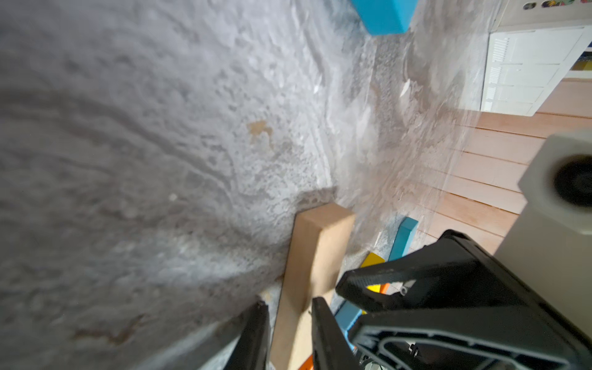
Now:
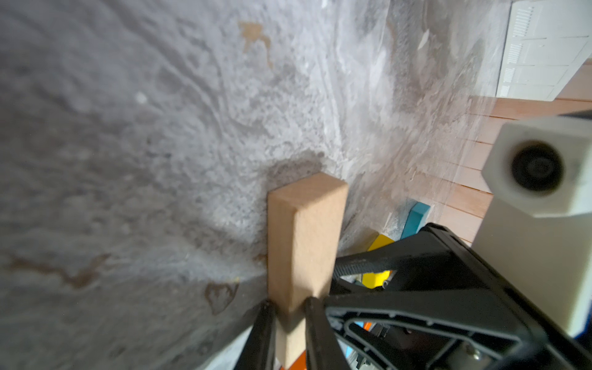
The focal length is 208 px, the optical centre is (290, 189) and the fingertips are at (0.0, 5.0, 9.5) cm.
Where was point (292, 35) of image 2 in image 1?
[289, 120]
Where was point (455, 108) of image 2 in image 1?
[439, 131]
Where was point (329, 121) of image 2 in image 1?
[321, 173]
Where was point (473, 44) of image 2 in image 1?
[454, 77]
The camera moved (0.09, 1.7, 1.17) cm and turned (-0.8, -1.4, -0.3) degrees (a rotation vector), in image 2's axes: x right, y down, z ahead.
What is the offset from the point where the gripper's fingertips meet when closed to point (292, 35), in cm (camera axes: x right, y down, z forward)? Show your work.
In image 1: (289, 120)
Lens distortion: small
Corrected for the turn = (289, 120) rotated by (0.8, 1.4, 0.3) degrees = (294, 117)
Parallax in y = 117 - 35 = 82 px
Pixels from centre = 117 - 189 = -72 px
Depth = (focal length * move down - pixels from centre * move ahead) / parallax = (208 * 1.7 - (-72) * 1.17) / 82 = (353.6 - (-84.24)) / 82 = 437.84 / 82 = 5.3 cm
Right of the camera ~ 0.0 cm
Down from the camera ~ -3.7 cm
From the fingertips = (right, down, depth) - fingertips = (0.0, -3.7, 5.3) - (0.0, 5.0, 9.5) = (0.0, -8.7, -4.2) cm
Would the fingertips close on that exact spot? no
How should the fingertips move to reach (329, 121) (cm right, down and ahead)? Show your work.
In image 1: (321, 173)
Lens distortion: small
Corrected for the turn = (321, 173) rotated by (0.8, 1.4, 0.3) degrees = (326, 170)
Parallax in y = 170 - 121 = 49 px
Pixels from centre = 170 - 189 = -19 px
Depth = (focal length * move down - pixels from centre * move ahead) / parallax = (208 * 1.7 - (-19) * 1.17) / 49 = (353.6 - (-22.23)) / 49 = 375.83 / 49 = 7.7 cm
Right of the camera = (x - centre x) * depth / focal length = (329 - 290) * 7.7 / 208 = 1.4 cm
Down from the camera = (y - centre y) * depth / focal length = (121 - 189) * 7.7 / 208 = -2.5 cm
From the fingertips = (right, down, depth) - fingertips = (1.4, -2.5, 7.7) - (0.0, 5.0, 9.5) = (1.4, -7.5, -1.8) cm
Would the fingertips close on that exact spot? no
